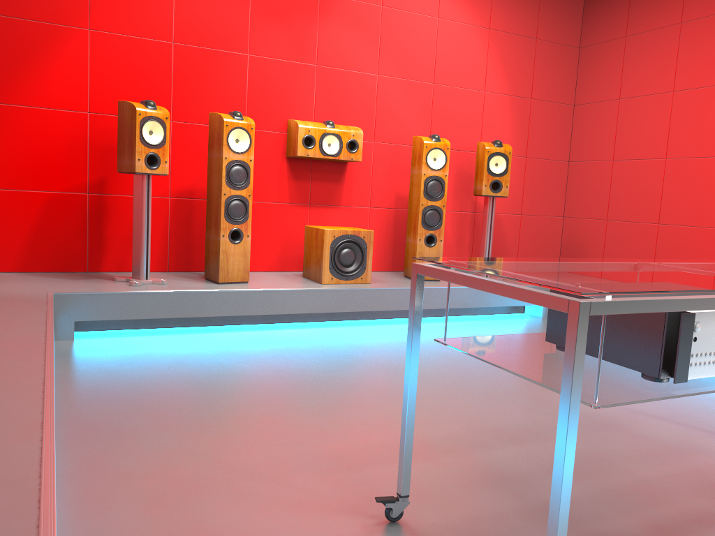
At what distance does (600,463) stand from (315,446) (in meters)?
0.94

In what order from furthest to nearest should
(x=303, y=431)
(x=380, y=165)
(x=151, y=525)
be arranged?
(x=380, y=165) → (x=303, y=431) → (x=151, y=525)

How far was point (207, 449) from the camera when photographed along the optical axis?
198cm

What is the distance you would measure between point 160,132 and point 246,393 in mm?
1764

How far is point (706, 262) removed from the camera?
192 centimetres

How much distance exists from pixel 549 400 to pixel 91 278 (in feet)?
8.87

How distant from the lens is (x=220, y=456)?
193cm

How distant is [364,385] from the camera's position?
2.75 meters

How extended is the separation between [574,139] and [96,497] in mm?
5039

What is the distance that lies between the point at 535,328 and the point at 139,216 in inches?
105

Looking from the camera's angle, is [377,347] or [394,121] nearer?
[377,347]

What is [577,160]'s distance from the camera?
18.1 feet

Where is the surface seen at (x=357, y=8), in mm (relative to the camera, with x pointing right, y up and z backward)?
(3, 1899, -4532)

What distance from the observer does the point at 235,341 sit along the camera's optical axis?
11.2 ft

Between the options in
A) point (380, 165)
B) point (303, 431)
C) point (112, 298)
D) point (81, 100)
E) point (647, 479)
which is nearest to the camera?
point (647, 479)

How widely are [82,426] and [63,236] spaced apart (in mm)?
2110

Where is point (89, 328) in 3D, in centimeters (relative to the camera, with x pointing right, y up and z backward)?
(-149, -34, -345)

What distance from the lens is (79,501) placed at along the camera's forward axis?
63.5 inches

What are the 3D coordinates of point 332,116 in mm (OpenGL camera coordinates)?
(-187, 1117, -4552)

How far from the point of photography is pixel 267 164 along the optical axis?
4.39 m

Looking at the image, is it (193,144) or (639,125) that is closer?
(193,144)

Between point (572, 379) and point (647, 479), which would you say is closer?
point (572, 379)

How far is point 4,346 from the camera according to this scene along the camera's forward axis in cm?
213
